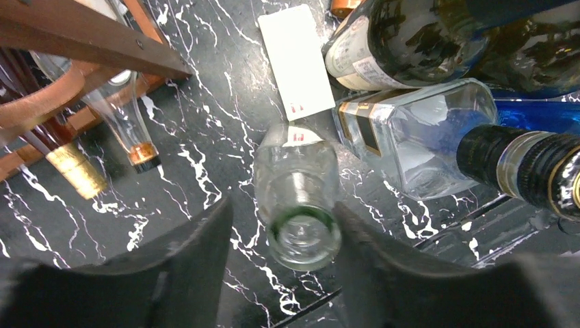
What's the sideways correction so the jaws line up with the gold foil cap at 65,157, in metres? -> To line the gripper up with the gold foil cap at 65,157, it needs to move 0.236 m to the left.
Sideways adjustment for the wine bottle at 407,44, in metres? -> The arm's lateral step to align the jaws with the wine bottle at 407,44 is 0.069 m to the right.
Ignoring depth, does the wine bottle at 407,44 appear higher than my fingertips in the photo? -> Yes.
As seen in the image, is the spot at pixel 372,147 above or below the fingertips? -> The spot at pixel 372,147 appears above the fingertips in the image.
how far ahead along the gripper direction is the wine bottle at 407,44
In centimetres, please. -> The approach depth from the fingertips to the wine bottle at 407,44 is about 7.0 cm.
